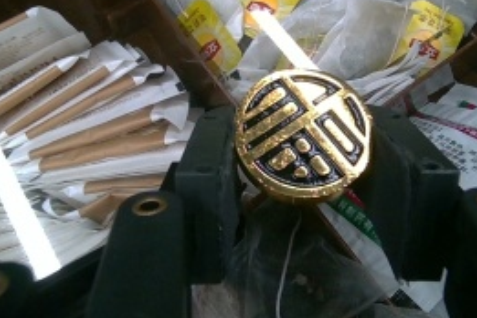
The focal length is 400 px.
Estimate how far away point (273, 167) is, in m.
0.09
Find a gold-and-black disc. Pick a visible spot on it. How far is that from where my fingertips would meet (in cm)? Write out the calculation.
Where the fingertips would meet: at (297, 130), depth ≈ 11.2 cm
Gold-and-black disc: at (282, 136), depth ≈ 8.8 cm
Ahead = object depth - fingertip depth = 8.8 - 11.2 = -2.4 cm
Right of the fingertips ≈ -0.5 cm
Down from the fingertips ≈ 0.0 cm
Straight-line distance = sqrt(ahead^2 + right^2 + down^2) = sqrt((-2.4)^2 + (-0.5)^2 + 0.0^2) = 2.5 cm
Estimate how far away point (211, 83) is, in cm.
13.9
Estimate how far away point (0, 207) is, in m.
0.12
